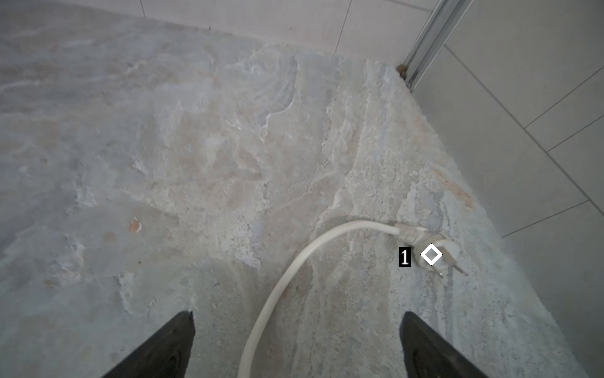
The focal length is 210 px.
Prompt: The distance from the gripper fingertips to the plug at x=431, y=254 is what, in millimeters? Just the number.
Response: 138

